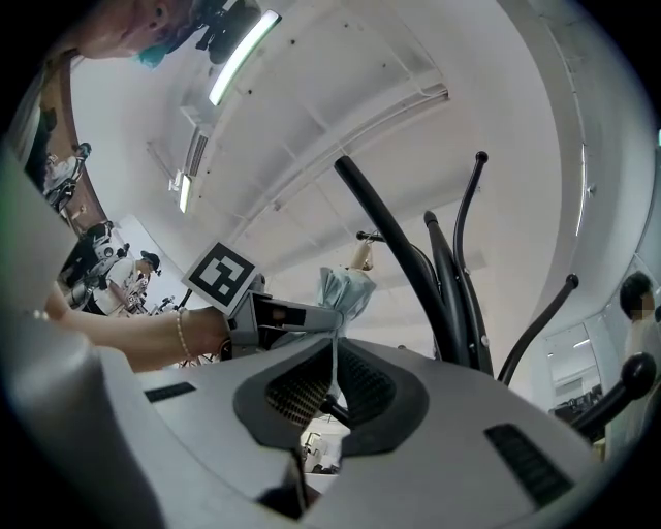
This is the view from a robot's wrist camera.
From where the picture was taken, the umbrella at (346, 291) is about 214 mm away.
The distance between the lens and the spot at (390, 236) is 97 mm.
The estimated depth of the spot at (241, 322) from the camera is 145 mm.
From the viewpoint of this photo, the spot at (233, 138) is 1755 mm away.
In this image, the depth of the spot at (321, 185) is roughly 2169 mm.
